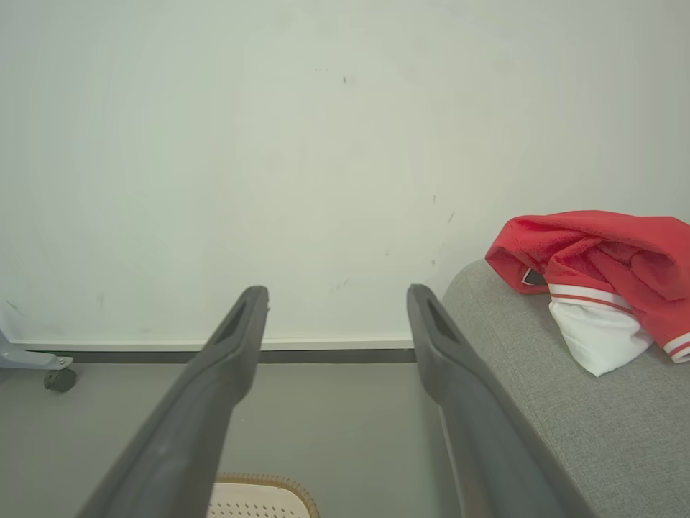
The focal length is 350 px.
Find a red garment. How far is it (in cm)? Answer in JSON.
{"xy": [622, 261], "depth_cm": 30.4}
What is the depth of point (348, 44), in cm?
52.4
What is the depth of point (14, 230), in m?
0.715
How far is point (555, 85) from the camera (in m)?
0.524
